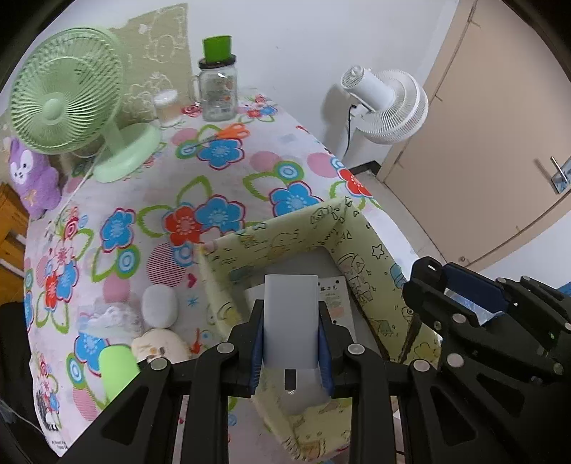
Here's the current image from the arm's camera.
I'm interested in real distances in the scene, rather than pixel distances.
[request] How far off is the spot at pixel (x=109, y=271) from the spot at pixel (x=333, y=141)?
[reply] approximately 95.3 cm
[request] How far off is the spot at pixel (x=416, y=162) from the spot at pixel (x=273, y=299)?
[reply] approximately 130.6 cm
[request] How far off is the spot at pixel (x=200, y=121) from the spot at pixel (x=195, y=322)?
[reply] approximately 40.3 cm
[request] The spot at pixel (x=273, y=299) or the spot at pixel (x=333, y=141): which one is farther away from the camera?
[reply] the spot at pixel (x=333, y=141)
[request] What's the depth of the spot at pixel (x=109, y=271) in this frame?
[reply] approximately 24.3 cm
[request] Is the spot at pixel (x=200, y=121) less than 80 cm out from the lens?
[reply] yes
